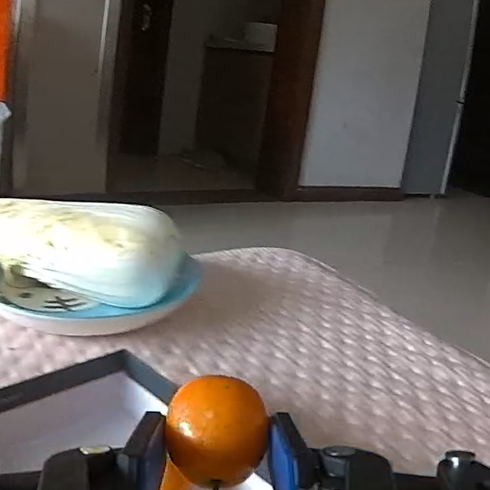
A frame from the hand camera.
- how far away is the orange fruit at pixel (217, 419) from the camera in this shot
Round it.
- 0.14 meters
- What's the orange fruit at pixel (217, 419)'s width? Round it.
- 0.03 meters
